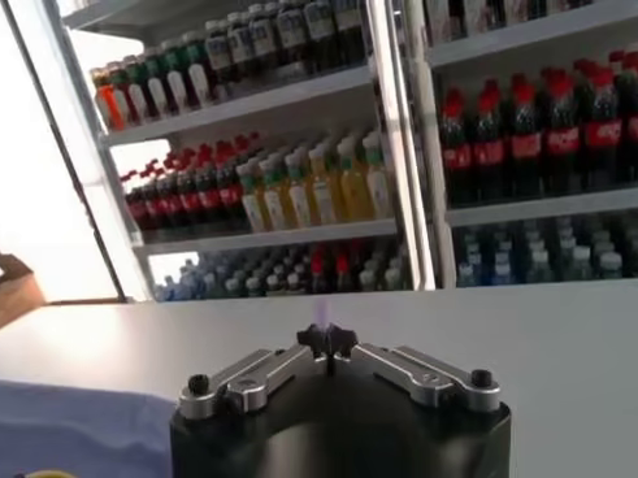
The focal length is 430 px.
Between the spot at column 107, row 73 and the spot at column 308, row 37, the one closer to the camera is the spot at column 308, row 37.
Along the camera's viewing axis, the spot at column 324, row 120 is 54 inches out.
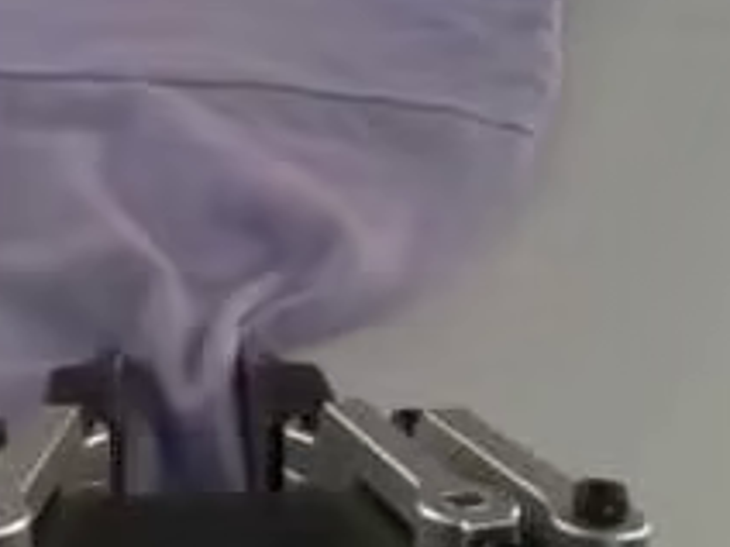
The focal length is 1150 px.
Between the spot at column 686, row 67 and the spot at column 562, row 173, the one closer to the camera is the spot at column 562, row 173.
Along the camera's viewing axis, the spot at column 659, row 249 is 13 inches out.
